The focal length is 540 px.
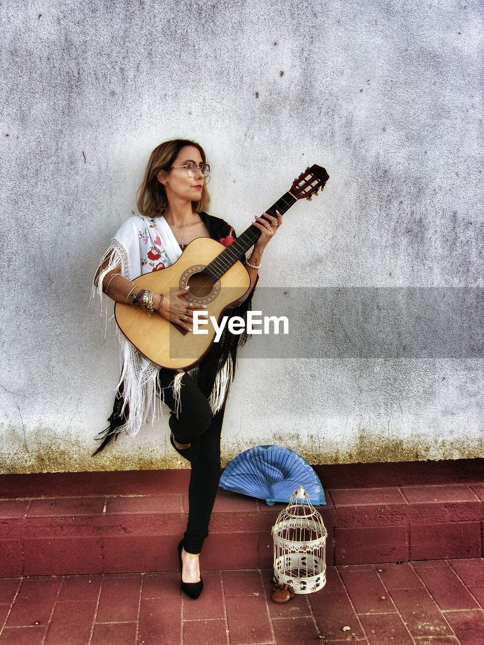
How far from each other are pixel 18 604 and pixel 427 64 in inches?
139

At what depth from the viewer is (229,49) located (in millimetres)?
2895

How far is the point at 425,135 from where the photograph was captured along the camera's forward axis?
3.10 metres

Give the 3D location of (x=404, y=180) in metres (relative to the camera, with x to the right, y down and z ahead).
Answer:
(0.92, -0.81, 3.11)

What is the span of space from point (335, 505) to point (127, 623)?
3.93 feet

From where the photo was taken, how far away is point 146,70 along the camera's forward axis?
286 centimetres

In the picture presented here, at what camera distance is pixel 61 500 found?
116 inches

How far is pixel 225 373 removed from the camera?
2.81 meters

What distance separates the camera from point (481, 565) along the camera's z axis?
2.96m

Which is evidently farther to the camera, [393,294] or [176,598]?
[393,294]

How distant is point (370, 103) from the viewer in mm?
3027

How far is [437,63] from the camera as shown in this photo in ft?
10.0

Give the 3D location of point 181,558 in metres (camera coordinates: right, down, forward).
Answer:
(-0.31, 1.21, 2.79)

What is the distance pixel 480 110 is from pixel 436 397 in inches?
66.5

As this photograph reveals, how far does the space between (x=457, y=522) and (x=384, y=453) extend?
21.1 inches

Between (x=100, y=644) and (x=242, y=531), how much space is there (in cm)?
85

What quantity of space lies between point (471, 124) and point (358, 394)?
1.68 metres

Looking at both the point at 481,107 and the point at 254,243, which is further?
the point at 481,107

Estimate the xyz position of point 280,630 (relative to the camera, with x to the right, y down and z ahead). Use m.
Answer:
(0.17, 1.39, 2.46)

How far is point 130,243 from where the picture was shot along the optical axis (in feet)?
8.36
